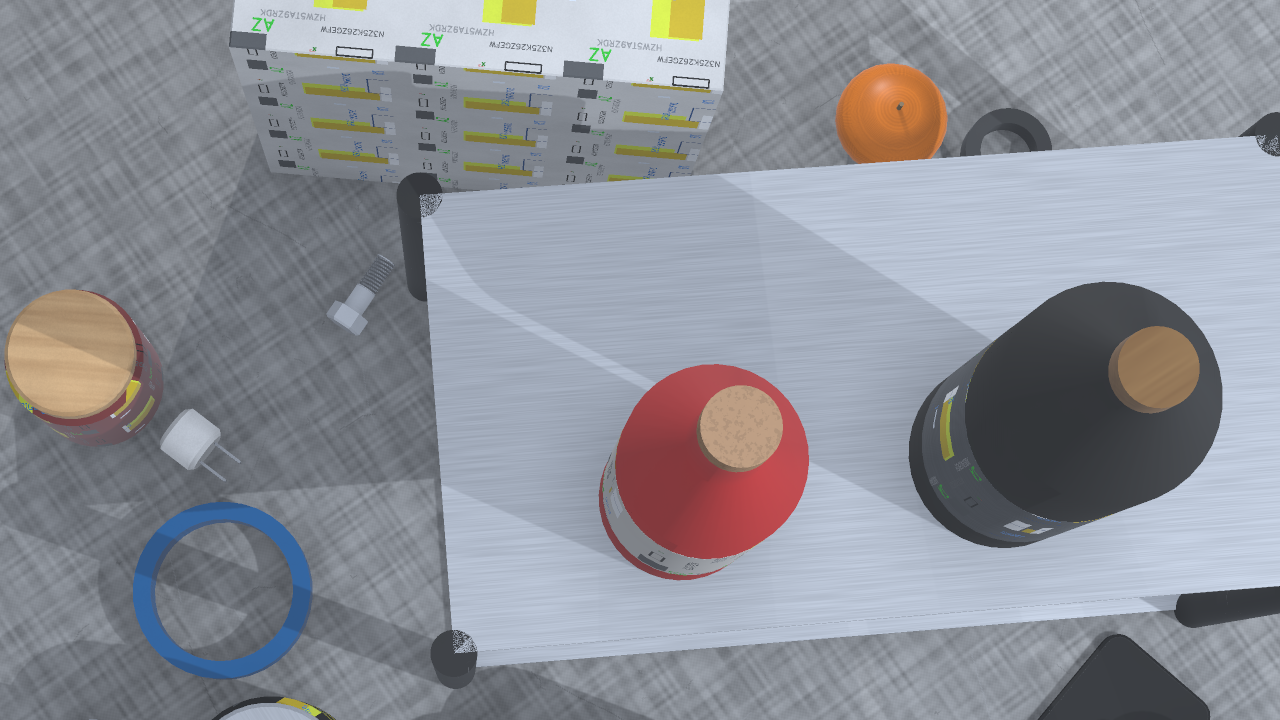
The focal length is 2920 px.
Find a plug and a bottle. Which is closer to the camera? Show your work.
Plug: at (192, 441), depth ≈ 157.0 cm
Bottle: at (703, 472), depth ≈ 110.0 cm
Compare the depths: 110.0 < 157.0
Closer: bottle
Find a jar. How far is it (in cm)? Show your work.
Location: (83, 367)
Endpoints: (41, 419), (127, 315)
Apparent size = √((127 − 41)² + (419 − 315)²) = 135 px
True size ≈ 6.8 cm
Distance from the camera = focal length × true size / apparent size = 2920 × 6.8 / 135 = 147.1 cm
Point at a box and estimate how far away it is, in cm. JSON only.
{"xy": [481, 87], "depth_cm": 137.3}
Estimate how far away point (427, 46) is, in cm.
133.6
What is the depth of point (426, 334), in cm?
161.2
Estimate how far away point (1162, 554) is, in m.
1.360
